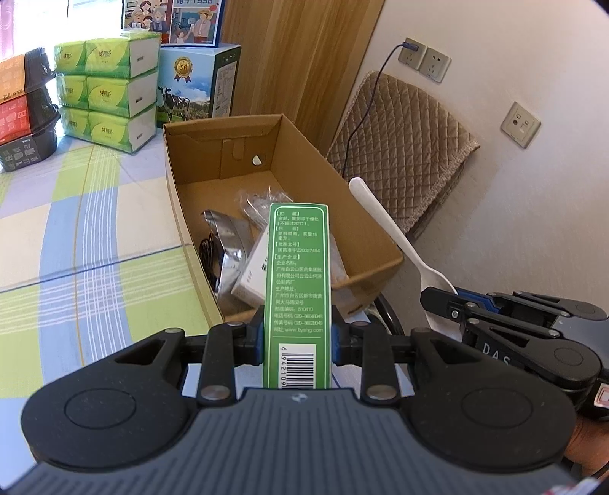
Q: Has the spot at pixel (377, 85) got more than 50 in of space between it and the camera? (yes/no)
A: no
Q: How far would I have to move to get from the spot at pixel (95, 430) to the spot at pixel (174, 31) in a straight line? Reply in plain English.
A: Straight-line distance, the spot at pixel (95, 430) to the spot at pixel (174, 31): 25.7 in.
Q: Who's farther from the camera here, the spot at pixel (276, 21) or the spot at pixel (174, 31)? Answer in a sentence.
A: Between the spot at pixel (276, 21) and the spot at pixel (174, 31), the greater distance from the camera belongs to the spot at pixel (276, 21).
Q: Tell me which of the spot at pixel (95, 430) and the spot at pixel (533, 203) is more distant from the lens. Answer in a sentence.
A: Comparing the spot at pixel (95, 430) with the spot at pixel (533, 203), the object at greater depth is the spot at pixel (533, 203).
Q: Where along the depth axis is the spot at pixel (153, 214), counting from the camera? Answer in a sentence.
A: The camera sees the spot at pixel (153, 214) at a depth of 16.8 in.
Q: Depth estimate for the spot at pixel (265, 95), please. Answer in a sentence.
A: The spot at pixel (265, 95) is at a depth of 30.1 in.
